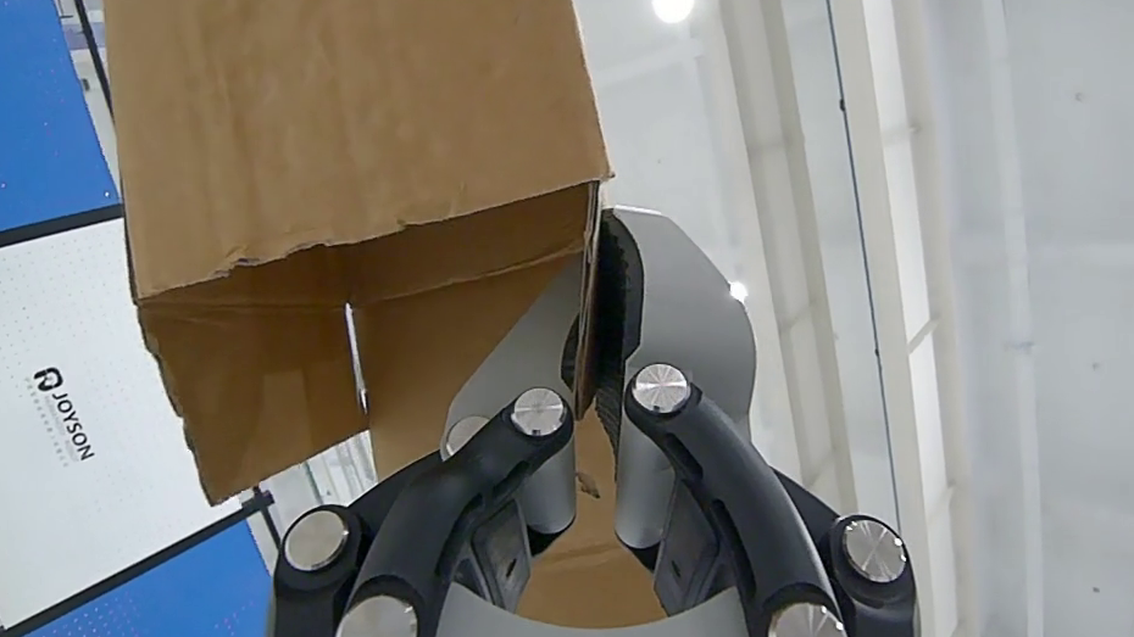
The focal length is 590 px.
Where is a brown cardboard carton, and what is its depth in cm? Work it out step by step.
Pixel: (355, 107)
Endpoints: (110, 66), (573, 14)
Span in pixels = √((573 - 110)² + (66 - 14)²) = 466 px
Physical span ≈ 7.9 cm
Distance = focal length × physical span / span in pixels = 590 × 7.9 / 466 = 10.0 cm
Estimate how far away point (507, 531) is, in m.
0.08
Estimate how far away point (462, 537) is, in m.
0.07
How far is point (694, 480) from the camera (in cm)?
7.5
